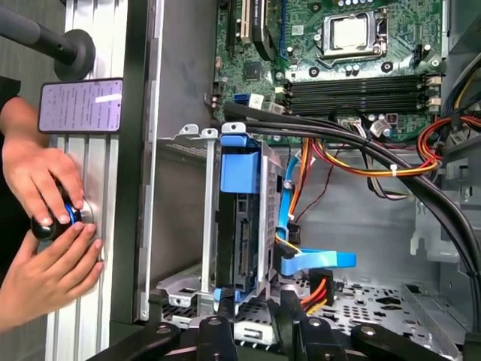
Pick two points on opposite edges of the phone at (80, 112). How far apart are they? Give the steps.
Actual size ≈ 7.7 cm
Edge pixels: (80, 81), (80, 132)
Apparent size = 132 - 81 = 51 px
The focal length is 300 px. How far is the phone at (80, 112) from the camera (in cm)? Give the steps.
Distance from the camera = focal length · actual size / apparent size = 300 · 7.7 / 51 = 45.3 cm
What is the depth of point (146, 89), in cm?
21.3
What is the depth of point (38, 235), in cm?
38.8
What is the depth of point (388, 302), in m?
0.265
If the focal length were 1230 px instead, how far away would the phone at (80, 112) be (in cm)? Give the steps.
Distance from the camera = focal length · actual size / apparent size = 1230 · 7.7 / 51 = 185.7 cm
